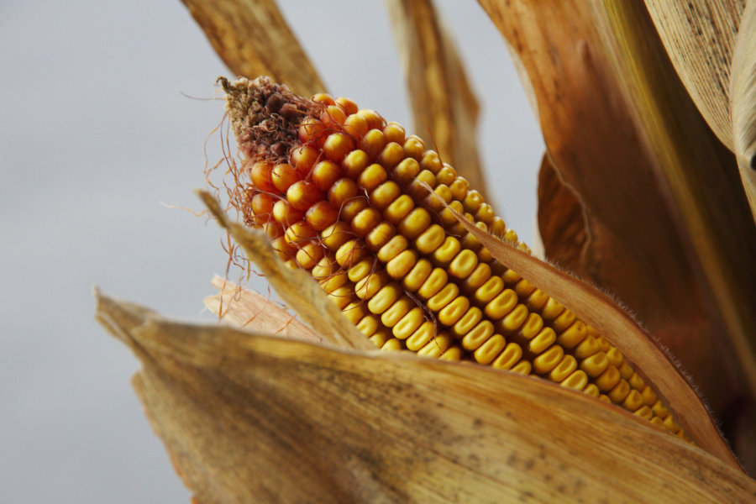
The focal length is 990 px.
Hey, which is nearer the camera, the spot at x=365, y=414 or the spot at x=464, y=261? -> The spot at x=365, y=414
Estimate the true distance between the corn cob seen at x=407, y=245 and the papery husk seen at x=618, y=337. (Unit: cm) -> 5.0 centimeters
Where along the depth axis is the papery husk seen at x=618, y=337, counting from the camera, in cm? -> 21.6 centimeters
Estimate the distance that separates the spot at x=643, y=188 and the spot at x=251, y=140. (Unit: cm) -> 11.6 centimeters
